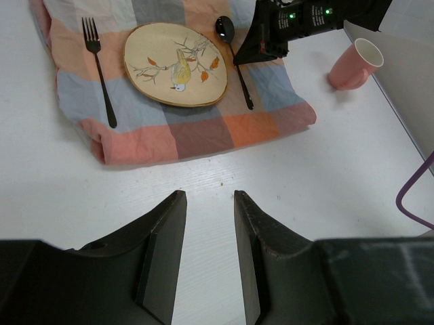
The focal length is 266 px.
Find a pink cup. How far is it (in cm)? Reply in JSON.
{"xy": [354, 64], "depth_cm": 58.7}
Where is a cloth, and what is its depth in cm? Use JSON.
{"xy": [197, 132], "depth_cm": 45.0}
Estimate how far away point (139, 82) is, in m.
0.449
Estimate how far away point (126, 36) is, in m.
0.475
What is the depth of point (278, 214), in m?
0.456
